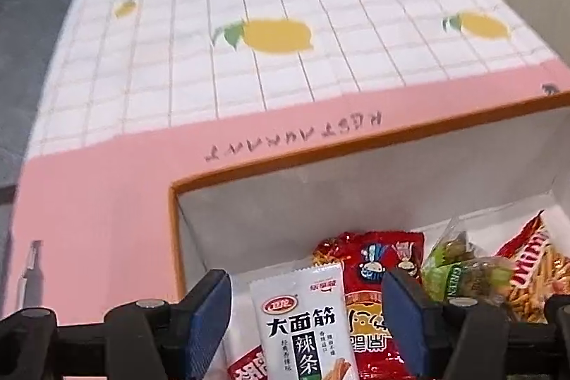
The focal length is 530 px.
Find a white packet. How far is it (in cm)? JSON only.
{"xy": [301, 309], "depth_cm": 32.8}
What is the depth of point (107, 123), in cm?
52.4
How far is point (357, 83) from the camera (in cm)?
53.6
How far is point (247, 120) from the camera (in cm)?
51.0
